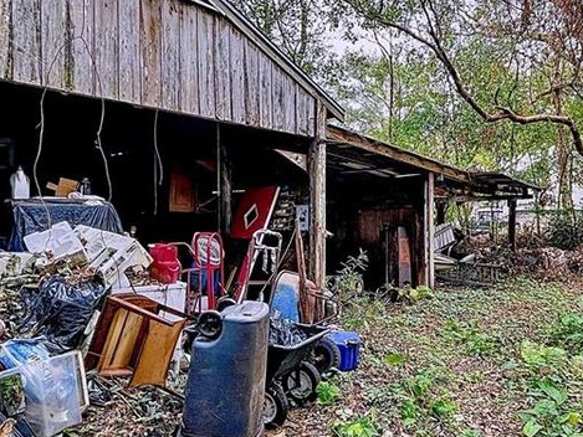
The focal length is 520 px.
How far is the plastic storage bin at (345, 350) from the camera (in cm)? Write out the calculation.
Edges: (344, 330), (344, 372)
True size ~ 37.1 cm
Size in the image = 372 - 330 = 42 px
Distance = focal length * true size / size in the image = 520 * 37.1 / 42 = 459.3 cm
